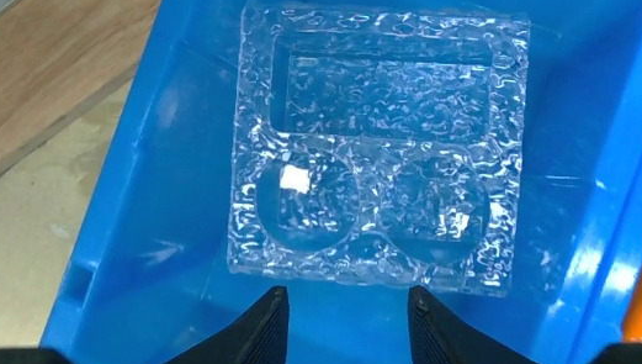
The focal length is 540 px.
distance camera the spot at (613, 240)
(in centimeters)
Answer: 14.8 cm.
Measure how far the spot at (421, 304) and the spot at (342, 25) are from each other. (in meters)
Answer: 0.107 m.
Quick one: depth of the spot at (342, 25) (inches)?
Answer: 7.3 in.
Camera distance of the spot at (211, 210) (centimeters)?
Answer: 24.6 cm.
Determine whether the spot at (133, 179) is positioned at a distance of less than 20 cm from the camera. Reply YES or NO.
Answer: YES.
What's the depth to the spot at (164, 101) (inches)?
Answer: 6.8 in.
